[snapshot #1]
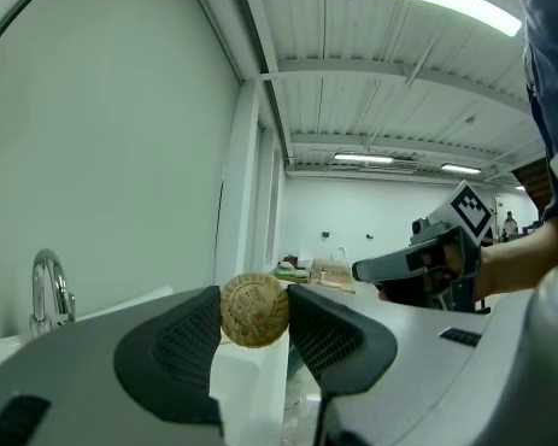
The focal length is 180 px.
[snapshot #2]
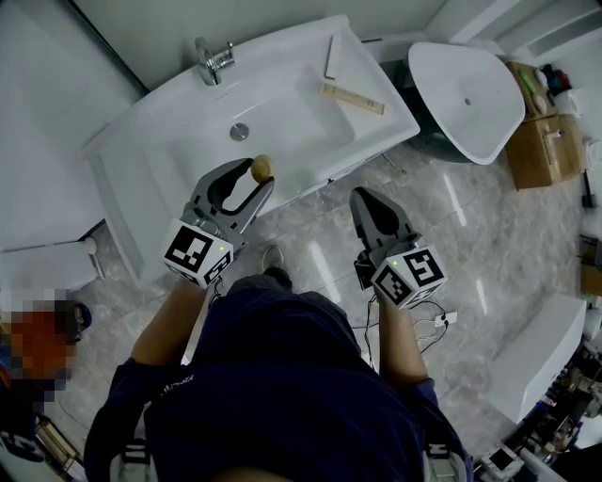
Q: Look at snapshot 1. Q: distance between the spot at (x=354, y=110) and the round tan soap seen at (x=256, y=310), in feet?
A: 10.1 feet
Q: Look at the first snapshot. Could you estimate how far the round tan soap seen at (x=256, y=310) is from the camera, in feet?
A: 0.4 feet
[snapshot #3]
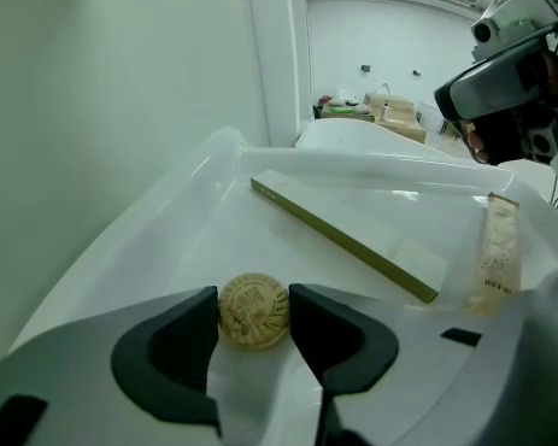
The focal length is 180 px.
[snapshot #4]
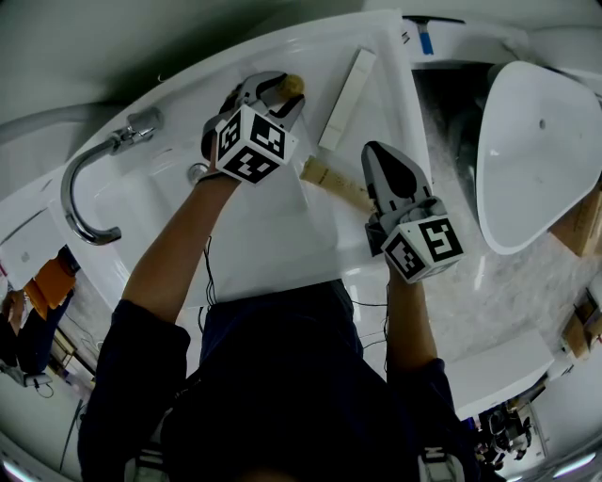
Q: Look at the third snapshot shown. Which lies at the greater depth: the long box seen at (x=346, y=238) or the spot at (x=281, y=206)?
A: the spot at (x=281, y=206)
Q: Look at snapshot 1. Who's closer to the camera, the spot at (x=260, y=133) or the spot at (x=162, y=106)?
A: the spot at (x=162, y=106)
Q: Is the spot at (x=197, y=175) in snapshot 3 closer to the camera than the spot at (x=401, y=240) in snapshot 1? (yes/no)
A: yes
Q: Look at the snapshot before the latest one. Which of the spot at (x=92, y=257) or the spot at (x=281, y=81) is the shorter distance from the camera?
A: the spot at (x=92, y=257)
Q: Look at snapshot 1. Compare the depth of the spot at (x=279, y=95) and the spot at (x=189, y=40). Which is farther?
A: the spot at (x=279, y=95)
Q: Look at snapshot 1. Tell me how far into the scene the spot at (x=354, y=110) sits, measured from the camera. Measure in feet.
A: 7.8 feet
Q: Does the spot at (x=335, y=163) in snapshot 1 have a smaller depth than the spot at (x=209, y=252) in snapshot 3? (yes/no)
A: no
